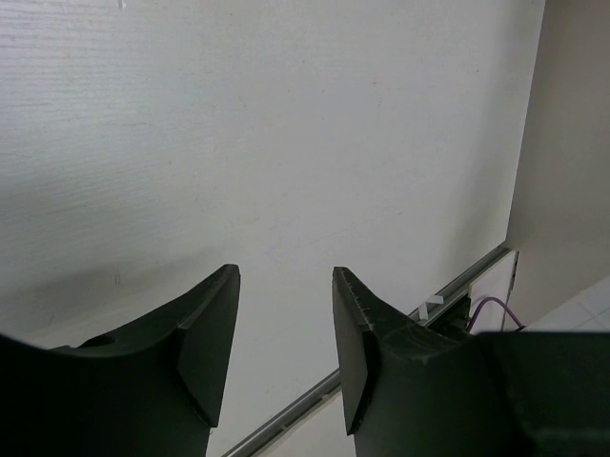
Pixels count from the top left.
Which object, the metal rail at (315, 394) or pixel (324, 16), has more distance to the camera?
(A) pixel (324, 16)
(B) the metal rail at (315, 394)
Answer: B
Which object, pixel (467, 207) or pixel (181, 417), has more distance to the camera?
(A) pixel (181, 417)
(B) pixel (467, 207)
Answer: B
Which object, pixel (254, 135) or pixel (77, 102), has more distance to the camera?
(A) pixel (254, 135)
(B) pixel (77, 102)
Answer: A
